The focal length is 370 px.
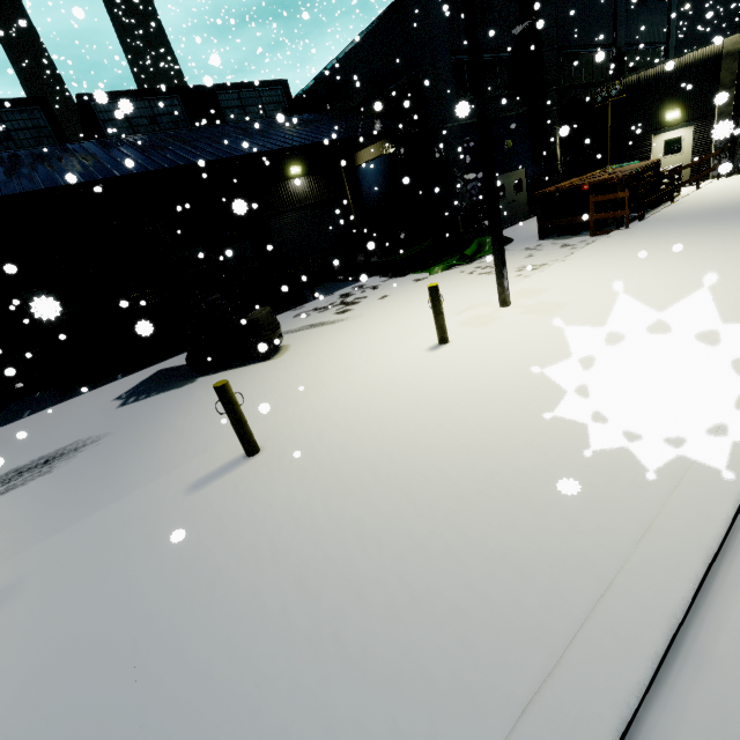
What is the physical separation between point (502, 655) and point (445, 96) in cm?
1914

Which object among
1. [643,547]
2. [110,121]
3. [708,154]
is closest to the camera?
[643,547]

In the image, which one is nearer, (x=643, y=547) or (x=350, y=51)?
(x=643, y=547)

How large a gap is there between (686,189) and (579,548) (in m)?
20.6

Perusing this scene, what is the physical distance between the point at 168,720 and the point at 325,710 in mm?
1122

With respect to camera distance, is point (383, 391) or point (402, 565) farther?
point (383, 391)

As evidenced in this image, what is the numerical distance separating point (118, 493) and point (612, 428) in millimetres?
6904

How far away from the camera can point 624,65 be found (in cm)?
2400

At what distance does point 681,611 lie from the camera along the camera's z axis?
2297mm

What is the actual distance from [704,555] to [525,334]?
4.53 metres

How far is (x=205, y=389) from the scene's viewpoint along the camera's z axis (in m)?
8.91

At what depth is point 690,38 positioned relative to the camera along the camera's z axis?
127 ft

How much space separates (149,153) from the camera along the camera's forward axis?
43.7ft

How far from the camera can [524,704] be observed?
6.89ft

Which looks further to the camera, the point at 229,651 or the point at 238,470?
the point at 238,470

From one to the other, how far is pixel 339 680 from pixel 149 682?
1.50 meters

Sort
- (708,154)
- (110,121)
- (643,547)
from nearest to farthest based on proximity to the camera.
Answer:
(643,547)
(708,154)
(110,121)

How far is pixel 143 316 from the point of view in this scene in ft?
42.0

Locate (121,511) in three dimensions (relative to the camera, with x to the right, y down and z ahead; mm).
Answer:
(-3263, 1863, 4867)

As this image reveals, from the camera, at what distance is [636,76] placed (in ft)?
54.7

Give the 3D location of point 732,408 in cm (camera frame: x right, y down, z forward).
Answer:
(26, 3, 26)

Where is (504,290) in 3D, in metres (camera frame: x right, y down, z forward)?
(2.91, -1.71, 7.99)

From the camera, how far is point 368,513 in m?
3.70
